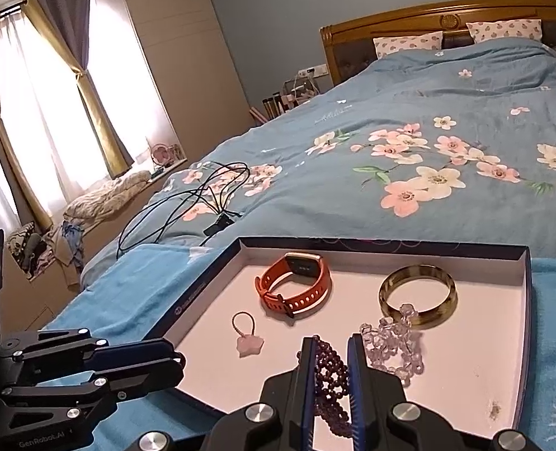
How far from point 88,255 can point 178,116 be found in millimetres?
1207

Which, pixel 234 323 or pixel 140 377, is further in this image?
pixel 234 323

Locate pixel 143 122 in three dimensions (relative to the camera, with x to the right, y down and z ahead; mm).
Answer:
(-1114, -851, 2582)

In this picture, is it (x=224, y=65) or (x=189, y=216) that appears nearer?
(x=189, y=216)

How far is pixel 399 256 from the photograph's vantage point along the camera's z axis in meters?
0.280

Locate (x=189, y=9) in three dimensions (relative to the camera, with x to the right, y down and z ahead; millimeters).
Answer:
(-799, -1811, 2399)

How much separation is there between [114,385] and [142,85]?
105.81 inches

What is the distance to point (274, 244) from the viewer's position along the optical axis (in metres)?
0.362

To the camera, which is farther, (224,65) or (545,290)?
(224,65)

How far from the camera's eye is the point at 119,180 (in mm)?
2299

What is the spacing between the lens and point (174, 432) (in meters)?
0.223

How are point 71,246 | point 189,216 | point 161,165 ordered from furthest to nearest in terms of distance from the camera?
point 161,165, point 71,246, point 189,216

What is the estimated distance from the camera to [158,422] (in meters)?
0.236

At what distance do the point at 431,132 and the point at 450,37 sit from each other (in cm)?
140.5

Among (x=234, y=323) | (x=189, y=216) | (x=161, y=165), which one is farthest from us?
(x=161, y=165)

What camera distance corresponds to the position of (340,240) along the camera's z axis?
1.027ft

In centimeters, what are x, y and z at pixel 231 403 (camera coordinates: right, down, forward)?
(-3.8, 13.0, 23.0)

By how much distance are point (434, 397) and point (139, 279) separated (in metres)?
0.419

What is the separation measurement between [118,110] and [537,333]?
2824mm

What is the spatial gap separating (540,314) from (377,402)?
7.58 inches

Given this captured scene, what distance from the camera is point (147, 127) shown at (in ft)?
8.552

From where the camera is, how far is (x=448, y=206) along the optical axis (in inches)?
17.83

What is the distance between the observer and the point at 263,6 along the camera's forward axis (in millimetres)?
2347
